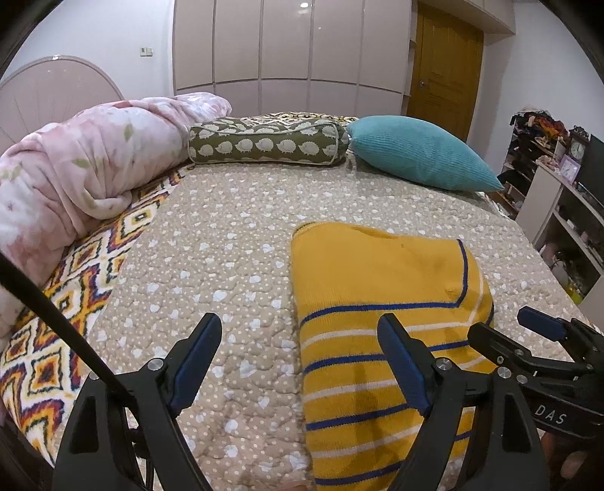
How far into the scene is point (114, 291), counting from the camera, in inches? 9.4 inches
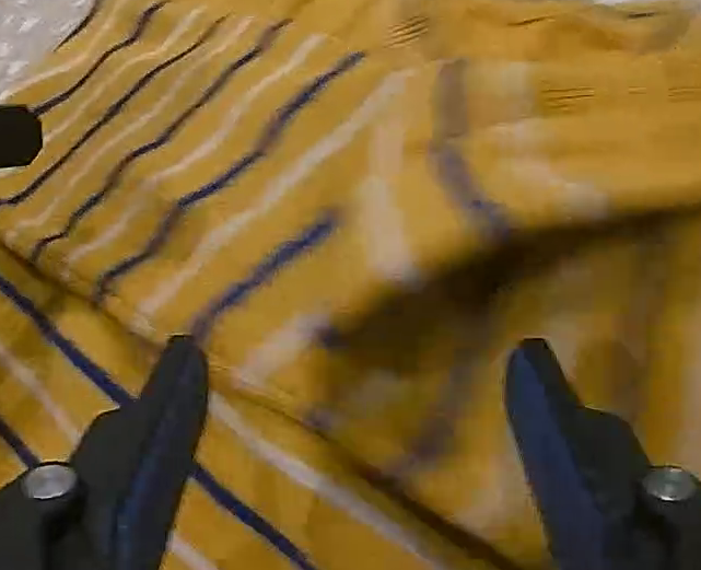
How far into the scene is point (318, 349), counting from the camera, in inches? 6.8 inches
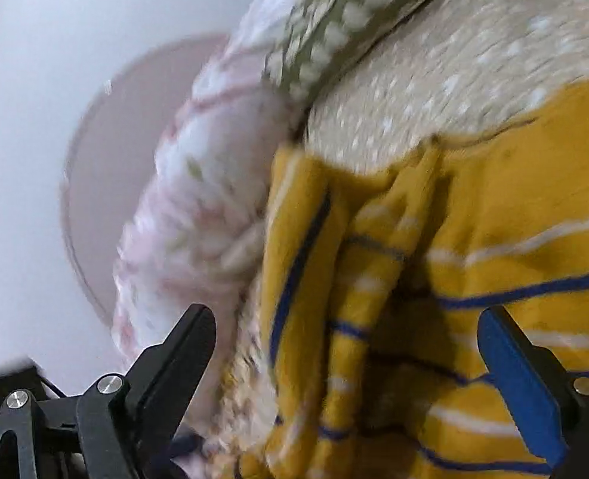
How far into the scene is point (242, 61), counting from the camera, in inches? 24.7 inches
